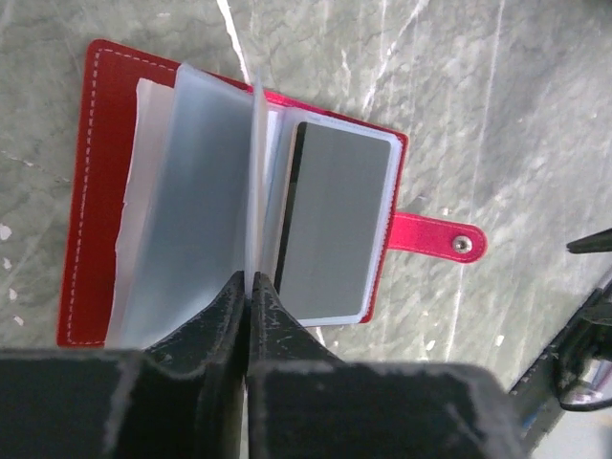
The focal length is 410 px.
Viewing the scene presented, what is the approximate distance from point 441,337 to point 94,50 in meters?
0.28

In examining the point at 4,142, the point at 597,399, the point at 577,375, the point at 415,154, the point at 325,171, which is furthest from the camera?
the point at 597,399

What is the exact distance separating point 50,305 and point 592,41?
0.43m

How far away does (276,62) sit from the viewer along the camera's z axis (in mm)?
169

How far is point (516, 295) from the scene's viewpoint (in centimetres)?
36.8

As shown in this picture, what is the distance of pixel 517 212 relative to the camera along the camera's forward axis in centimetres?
33.6

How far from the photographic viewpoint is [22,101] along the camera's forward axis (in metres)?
0.12

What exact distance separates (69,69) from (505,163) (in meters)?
0.28

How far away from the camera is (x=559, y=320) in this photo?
44.9cm

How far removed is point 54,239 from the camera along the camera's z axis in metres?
0.13

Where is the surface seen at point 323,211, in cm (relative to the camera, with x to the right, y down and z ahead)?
(0.7, -0.8, 18.2)

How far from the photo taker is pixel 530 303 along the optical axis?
39.0 centimetres

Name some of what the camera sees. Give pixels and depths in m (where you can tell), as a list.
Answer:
- grey credit card [335, 230]: 0.189 m
- clear sleeve [256, 183]

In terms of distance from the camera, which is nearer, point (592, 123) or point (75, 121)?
point (75, 121)

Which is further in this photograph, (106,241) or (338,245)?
(338,245)

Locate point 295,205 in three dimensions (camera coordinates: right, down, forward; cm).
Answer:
(-0.5, -1.0, 17.2)

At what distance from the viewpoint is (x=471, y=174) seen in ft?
0.93

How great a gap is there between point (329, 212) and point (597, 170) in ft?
1.20
